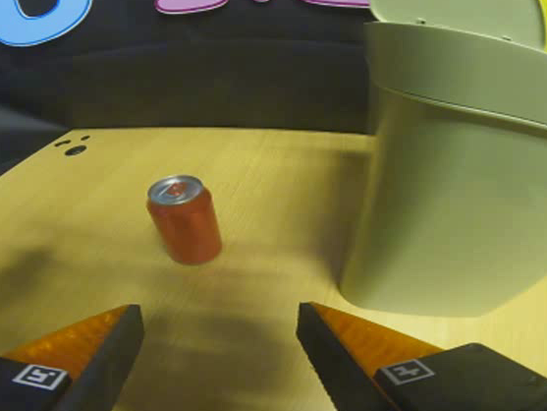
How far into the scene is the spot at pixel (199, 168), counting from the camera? The camera is 48.5 cm from the spot at pixel (199, 168).
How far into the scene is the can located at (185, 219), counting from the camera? The camera is 26.4 cm from the can located at (185, 219).
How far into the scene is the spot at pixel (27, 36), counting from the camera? The camera is 35.0 cm from the spot at pixel (27, 36).
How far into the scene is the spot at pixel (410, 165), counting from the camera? The camera is 15.6 cm from the spot at pixel (410, 165).
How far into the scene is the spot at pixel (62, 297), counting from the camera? The camera is 25.6 cm from the spot at pixel (62, 297).
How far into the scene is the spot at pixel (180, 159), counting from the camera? The camera is 50.9 cm from the spot at pixel (180, 159).
